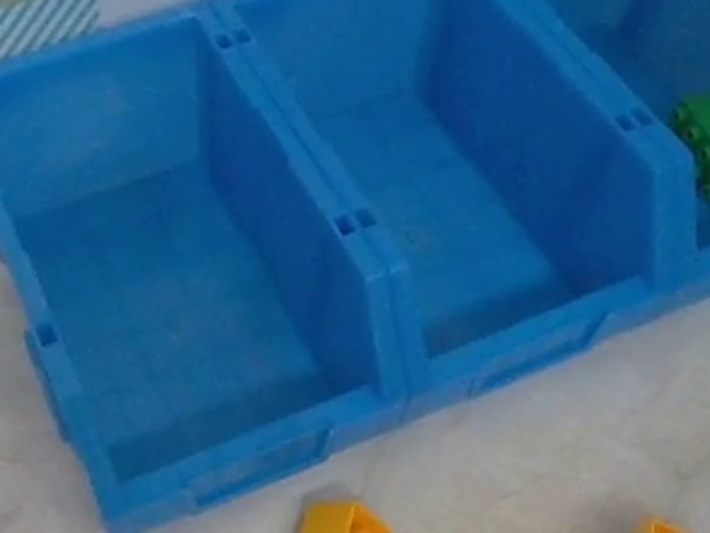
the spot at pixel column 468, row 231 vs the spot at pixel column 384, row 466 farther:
the spot at pixel column 468, row 231
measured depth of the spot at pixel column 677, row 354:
55.1 cm
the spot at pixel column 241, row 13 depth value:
52.8 cm
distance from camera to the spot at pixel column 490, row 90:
57.9 cm
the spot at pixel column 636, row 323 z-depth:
52.7 cm
